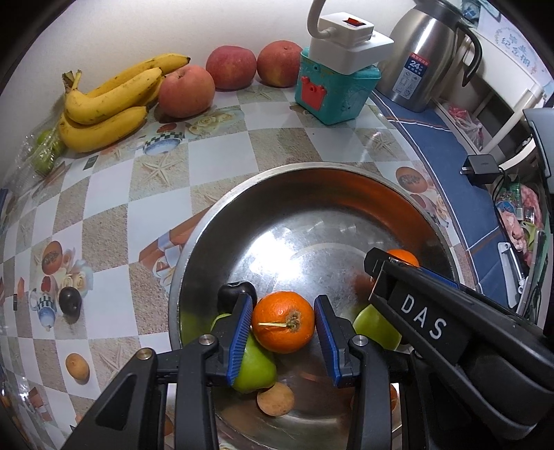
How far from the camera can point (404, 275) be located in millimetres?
61

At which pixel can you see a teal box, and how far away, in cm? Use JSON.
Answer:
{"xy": [332, 93], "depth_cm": 18.5}

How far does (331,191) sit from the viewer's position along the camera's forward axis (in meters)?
0.18

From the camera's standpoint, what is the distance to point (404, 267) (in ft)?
0.21

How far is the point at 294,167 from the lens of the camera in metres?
0.16

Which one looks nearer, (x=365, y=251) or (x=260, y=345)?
(x=260, y=345)

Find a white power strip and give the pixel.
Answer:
(349, 38)

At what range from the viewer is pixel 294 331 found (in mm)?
100

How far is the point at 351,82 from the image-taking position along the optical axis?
0.16 metres

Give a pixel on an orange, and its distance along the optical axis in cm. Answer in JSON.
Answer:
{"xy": [282, 322], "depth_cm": 10.1}

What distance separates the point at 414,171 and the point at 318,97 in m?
0.15

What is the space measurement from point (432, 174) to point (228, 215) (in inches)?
10.84

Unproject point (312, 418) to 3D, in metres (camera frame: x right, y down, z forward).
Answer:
(0.025, 0.137, 0.123)

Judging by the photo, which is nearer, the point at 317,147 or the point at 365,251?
the point at 365,251

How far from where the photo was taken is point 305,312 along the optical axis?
0.354 ft

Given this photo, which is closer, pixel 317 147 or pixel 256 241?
pixel 256 241

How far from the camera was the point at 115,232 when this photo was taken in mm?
155

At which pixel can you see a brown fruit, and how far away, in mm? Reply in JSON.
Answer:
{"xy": [275, 399], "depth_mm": 112}

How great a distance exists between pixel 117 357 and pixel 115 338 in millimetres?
17

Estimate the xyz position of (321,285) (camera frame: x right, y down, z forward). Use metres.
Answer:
(0.032, 0.033, 0.164)

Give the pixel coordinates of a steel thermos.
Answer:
(426, 52)

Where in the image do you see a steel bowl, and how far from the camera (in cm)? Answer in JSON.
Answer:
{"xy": [242, 194], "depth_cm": 14.7}

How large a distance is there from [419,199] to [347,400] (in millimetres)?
222
